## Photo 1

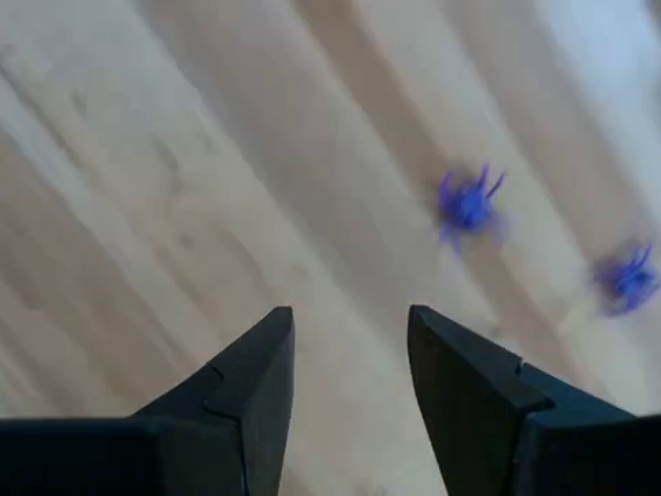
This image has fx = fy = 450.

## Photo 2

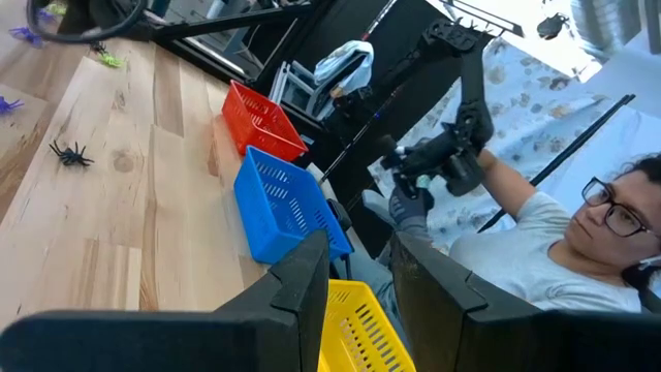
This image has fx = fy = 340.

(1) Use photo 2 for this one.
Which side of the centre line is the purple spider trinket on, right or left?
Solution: left
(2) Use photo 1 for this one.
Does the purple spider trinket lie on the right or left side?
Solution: right
